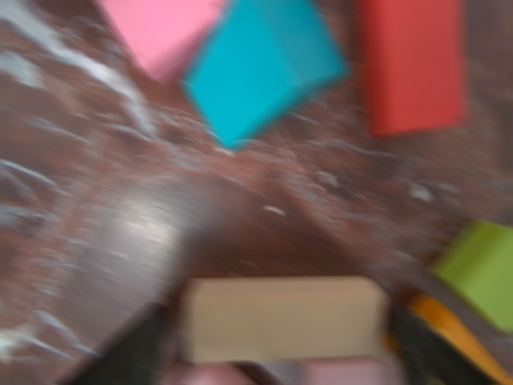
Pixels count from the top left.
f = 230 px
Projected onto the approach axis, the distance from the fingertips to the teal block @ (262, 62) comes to 1.2 centimetres.
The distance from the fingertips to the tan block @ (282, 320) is 0.8 centimetres.
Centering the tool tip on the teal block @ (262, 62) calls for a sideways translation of 0.3 centimetres left.
